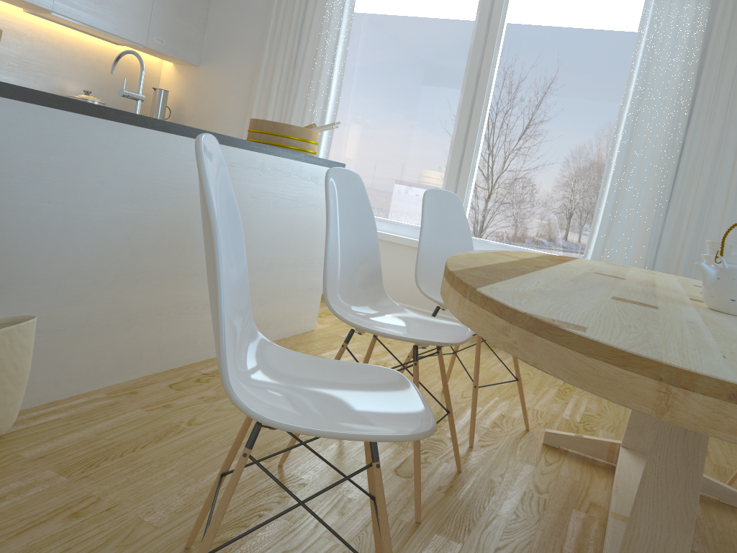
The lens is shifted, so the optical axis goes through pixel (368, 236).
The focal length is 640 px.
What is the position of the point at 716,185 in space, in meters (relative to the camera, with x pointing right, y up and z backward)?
(1.99, 0.29, -3.65)

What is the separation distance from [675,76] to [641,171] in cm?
58

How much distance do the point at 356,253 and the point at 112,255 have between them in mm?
819

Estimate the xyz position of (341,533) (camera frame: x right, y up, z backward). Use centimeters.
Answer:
(-7, -74, -159)

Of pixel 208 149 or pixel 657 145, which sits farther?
pixel 657 145

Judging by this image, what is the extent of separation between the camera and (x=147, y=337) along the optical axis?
7.78ft

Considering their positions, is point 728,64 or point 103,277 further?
point 728,64

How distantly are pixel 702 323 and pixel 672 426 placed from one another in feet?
0.65

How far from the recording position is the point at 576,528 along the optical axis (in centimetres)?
184

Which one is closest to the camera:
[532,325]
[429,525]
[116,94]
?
[532,325]

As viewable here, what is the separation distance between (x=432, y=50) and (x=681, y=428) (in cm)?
376

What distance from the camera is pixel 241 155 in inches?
105

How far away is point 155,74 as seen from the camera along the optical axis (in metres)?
5.33

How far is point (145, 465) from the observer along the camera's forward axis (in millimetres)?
1739

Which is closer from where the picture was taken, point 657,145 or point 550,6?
point 657,145

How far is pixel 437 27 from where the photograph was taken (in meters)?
4.49

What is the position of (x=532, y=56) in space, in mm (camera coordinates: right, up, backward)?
(1086, 1192, -4226)

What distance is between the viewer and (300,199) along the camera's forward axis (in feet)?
10.4

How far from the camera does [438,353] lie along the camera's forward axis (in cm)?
201

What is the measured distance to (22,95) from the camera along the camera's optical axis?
5.66 ft

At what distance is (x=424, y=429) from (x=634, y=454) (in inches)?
60.5

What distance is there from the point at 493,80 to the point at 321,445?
3.00 meters

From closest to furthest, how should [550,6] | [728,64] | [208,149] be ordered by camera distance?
[208,149], [728,64], [550,6]
